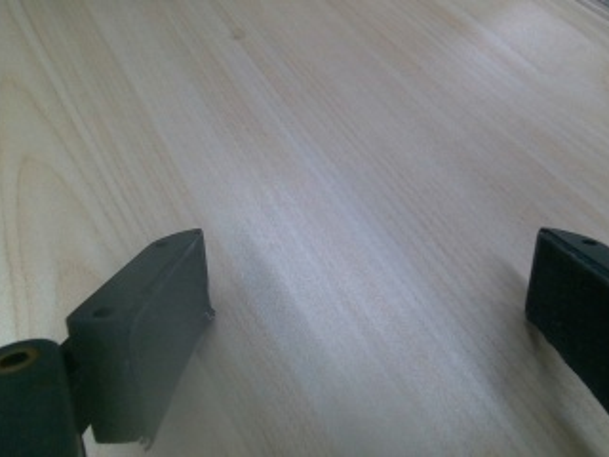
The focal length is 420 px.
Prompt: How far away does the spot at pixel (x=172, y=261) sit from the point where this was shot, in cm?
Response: about 7.5 cm

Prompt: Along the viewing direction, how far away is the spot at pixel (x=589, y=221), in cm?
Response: about 10.8 cm

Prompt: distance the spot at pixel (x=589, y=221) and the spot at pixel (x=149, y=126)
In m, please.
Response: about 0.134 m

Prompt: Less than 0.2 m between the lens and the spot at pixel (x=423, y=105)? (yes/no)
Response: yes

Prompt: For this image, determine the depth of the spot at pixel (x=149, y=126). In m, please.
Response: about 0.136 m

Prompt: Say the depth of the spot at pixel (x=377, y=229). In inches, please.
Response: about 4.4 in

